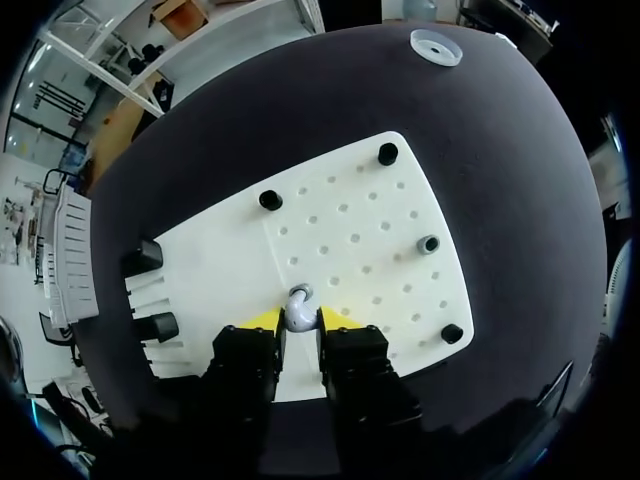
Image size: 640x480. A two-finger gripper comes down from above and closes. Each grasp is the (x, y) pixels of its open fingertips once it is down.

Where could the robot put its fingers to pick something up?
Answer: [[446, 355], [455, 310]]

